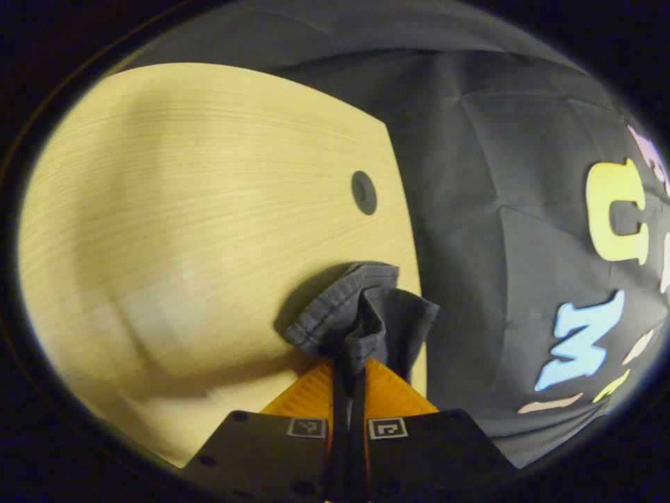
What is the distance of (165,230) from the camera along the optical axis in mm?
102

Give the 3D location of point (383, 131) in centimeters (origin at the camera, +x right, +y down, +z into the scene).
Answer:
(10.0, -29.6, 41.3)

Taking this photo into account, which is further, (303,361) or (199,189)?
(303,361)

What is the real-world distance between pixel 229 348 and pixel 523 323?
67.8 centimetres

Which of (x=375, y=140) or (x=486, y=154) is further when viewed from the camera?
(x=486, y=154)

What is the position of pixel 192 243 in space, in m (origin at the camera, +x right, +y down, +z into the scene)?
(-0.087, -0.006, 0.117)

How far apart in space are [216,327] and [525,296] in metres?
0.660

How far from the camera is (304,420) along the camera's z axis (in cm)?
6.2

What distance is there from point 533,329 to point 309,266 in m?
0.656

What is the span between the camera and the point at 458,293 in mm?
530

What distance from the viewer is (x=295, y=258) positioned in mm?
184

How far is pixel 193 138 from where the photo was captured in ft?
0.379

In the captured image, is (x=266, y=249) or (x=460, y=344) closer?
(x=266, y=249)

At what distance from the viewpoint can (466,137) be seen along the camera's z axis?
477 mm

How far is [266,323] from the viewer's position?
150mm

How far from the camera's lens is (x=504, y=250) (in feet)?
1.503

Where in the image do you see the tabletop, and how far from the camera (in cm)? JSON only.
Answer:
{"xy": [182, 209], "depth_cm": 11.2}

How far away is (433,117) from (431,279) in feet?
1.827

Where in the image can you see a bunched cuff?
(357, 318)
